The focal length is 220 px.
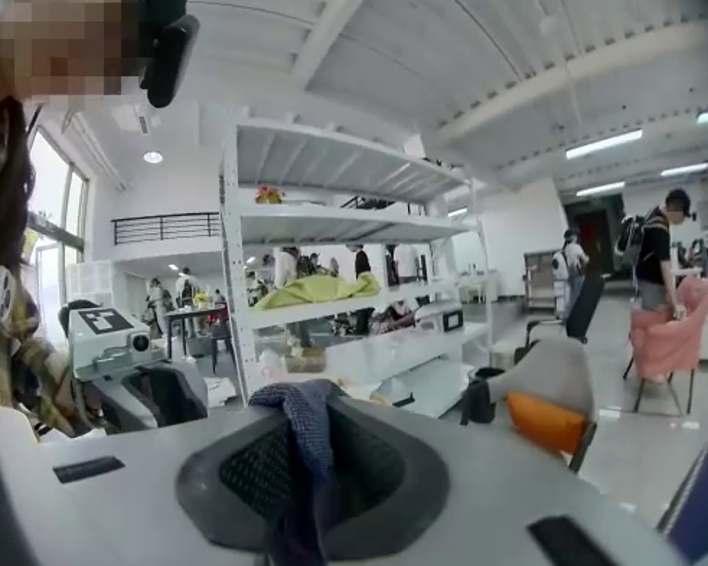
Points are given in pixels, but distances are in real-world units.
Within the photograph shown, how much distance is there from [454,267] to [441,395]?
1316 millimetres

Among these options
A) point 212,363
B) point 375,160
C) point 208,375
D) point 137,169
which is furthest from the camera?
point 137,169

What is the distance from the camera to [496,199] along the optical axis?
4.848 metres

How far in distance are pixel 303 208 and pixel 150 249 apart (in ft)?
24.492

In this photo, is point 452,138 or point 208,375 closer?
point 208,375

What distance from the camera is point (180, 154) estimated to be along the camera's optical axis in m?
5.234

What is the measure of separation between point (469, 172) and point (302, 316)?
2.022m

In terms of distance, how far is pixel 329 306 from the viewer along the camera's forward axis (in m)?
0.928

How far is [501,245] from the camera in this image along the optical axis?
4909 mm

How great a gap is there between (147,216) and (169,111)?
3.322 metres

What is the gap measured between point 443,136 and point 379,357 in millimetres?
2853

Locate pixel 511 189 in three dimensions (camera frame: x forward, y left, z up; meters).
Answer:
(4.327, -3.592, 2.103)

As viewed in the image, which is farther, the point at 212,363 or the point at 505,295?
the point at 505,295

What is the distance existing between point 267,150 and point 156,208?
7.213m

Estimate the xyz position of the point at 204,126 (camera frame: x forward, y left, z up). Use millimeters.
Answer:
(4526, 4037, 4560)

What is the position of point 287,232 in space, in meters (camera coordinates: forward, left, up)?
(1.235, 0.387, 0.304)

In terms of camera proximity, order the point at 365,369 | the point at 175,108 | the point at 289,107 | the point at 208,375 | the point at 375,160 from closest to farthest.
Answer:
the point at 365,369 → the point at 375,160 → the point at 289,107 → the point at 208,375 → the point at 175,108

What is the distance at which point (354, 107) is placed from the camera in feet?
5.777

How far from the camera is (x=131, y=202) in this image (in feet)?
14.987

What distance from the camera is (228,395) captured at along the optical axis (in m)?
1.509

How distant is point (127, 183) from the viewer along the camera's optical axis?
4.393 m

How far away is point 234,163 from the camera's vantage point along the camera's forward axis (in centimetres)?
72.1

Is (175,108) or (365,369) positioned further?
(175,108)
